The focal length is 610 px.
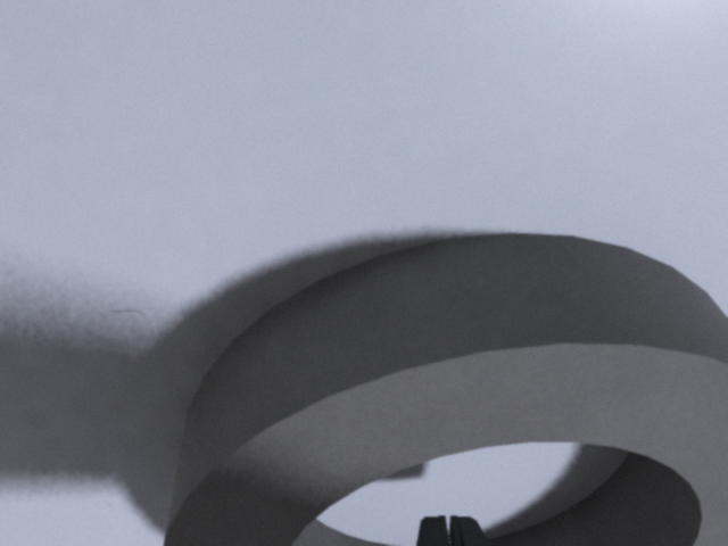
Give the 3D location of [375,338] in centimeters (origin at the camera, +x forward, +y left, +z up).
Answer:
(8.1, -0.2, -0.9)

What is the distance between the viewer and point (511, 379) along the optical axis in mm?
78

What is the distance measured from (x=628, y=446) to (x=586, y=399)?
0.015 meters

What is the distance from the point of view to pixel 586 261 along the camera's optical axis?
0.293 feet

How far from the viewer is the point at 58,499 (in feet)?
0.415

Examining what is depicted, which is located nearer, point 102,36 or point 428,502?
point 102,36

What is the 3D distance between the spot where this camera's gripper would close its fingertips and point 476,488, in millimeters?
18

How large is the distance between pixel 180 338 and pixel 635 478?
0.328ft

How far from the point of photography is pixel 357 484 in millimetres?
90

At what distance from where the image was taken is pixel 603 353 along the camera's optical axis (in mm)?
76

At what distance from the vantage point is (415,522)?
0.145 m

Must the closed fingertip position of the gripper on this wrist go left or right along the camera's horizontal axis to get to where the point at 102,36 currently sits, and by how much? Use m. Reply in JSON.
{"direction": "left", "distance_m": 0.047}

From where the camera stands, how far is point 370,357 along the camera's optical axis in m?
0.079

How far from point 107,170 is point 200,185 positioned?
1.2cm

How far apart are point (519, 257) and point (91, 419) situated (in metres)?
0.082

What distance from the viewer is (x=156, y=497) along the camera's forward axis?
0.423ft

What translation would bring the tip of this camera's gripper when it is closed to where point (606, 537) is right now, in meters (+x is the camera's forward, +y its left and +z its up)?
(0.013, -0.038, -0.008)

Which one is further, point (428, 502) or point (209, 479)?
point (428, 502)

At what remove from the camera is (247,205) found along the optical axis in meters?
0.086

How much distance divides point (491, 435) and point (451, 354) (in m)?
0.018

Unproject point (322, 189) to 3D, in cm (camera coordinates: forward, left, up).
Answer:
(8.6, 0.6, 1.2)

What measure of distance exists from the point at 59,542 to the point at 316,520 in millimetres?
58

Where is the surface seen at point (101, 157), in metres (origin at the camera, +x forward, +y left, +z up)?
(0.080, 0.035, 0.015)
